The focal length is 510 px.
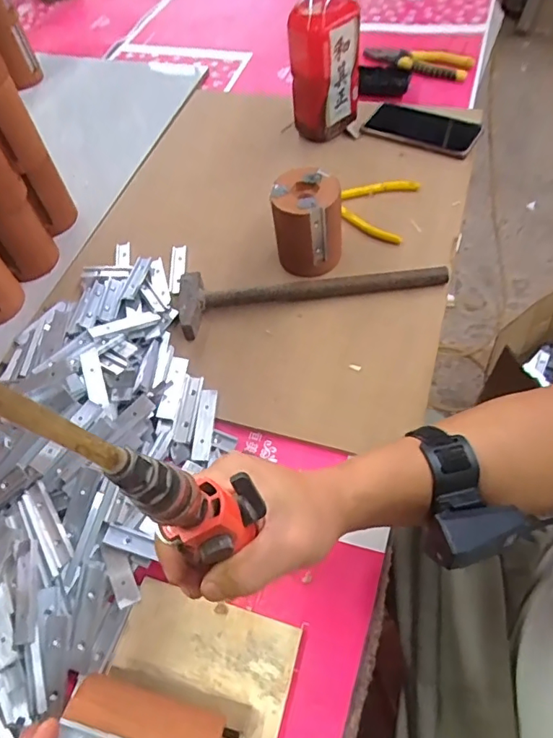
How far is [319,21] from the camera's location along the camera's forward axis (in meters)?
0.616

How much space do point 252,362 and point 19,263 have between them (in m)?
0.322

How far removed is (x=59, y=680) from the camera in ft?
1.329

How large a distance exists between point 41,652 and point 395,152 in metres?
0.717

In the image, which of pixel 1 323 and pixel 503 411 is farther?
pixel 1 323

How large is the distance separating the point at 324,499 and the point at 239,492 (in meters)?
0.071

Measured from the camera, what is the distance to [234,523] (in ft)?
0.945

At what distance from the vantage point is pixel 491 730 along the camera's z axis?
397 mm

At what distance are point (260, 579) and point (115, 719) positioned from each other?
0.143 meters

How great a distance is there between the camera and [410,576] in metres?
0.504

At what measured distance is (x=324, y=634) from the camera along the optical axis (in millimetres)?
416

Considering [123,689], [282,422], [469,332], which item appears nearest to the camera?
[123,689]

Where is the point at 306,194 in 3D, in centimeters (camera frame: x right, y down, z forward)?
(3.3, -19.3, 56.1)

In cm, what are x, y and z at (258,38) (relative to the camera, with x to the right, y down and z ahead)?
(-3.3, -58.6, 90.1)

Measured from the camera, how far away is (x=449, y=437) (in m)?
0.382

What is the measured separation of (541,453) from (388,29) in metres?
0.877

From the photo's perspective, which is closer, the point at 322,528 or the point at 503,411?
the point at 322,528

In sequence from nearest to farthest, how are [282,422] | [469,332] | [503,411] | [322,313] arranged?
[503,411]
[282,422]
[322,313]
[469,332]

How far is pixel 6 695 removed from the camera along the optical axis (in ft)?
1.291

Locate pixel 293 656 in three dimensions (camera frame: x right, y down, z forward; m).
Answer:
(0.014, 0.229, 0.405)

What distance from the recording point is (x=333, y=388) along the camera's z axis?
1.748 feet

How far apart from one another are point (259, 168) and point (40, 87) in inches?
18.21

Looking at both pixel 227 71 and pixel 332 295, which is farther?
pixel 227 71
